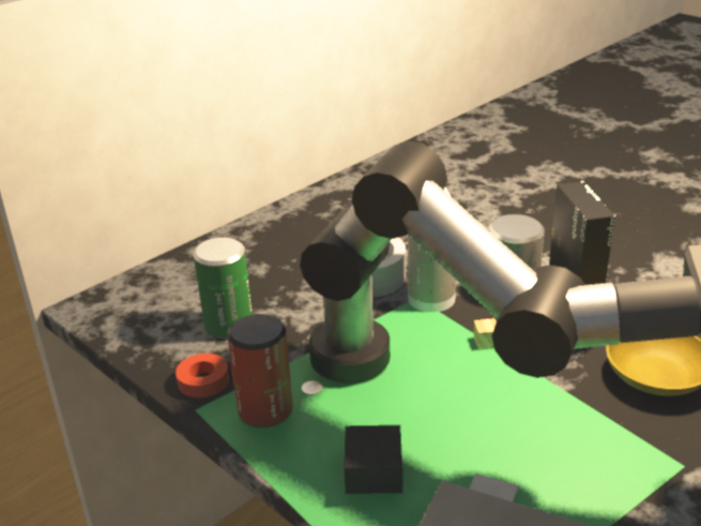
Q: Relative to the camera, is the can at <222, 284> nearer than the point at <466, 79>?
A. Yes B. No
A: A.
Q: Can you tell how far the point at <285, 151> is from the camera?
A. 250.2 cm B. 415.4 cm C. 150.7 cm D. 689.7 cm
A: C.
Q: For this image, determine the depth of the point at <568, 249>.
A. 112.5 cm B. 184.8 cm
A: A.
